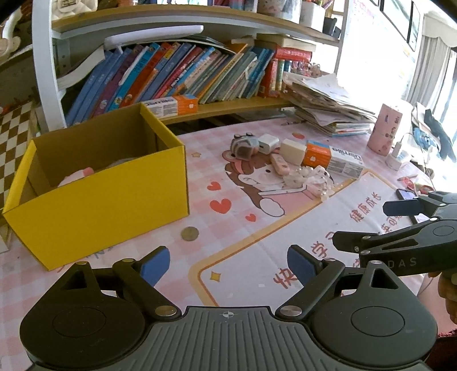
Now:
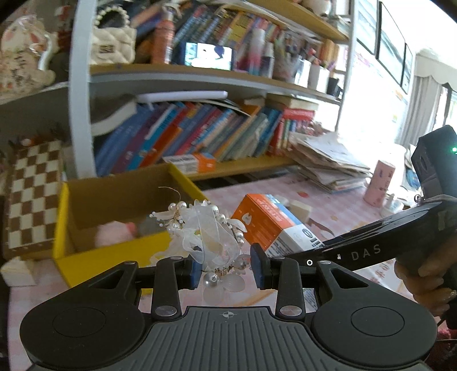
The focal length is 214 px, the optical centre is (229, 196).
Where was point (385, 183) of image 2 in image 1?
[391, 129]
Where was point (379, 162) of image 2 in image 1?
[384, 105]
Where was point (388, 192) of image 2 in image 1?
[394, 139]
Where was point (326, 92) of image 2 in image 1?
[322, 31]
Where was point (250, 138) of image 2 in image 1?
[239, 77]
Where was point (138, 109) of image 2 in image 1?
[108, 55]
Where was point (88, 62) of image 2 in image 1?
[51, 18]
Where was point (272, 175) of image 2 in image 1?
[266, 118]
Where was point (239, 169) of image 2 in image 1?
[226, 110]
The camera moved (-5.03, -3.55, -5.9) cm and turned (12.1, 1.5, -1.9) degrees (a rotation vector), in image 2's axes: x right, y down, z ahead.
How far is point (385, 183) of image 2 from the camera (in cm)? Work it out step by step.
In image 1: (391, 129)
Lens distortion: too large to triangulate
Estimated depth ≈ 60.4 cm
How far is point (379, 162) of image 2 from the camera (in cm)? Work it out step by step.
In image 1: (384, 105)
Lens distortion: too large to triangulate
Estimated depth ≈ 60.9 cm
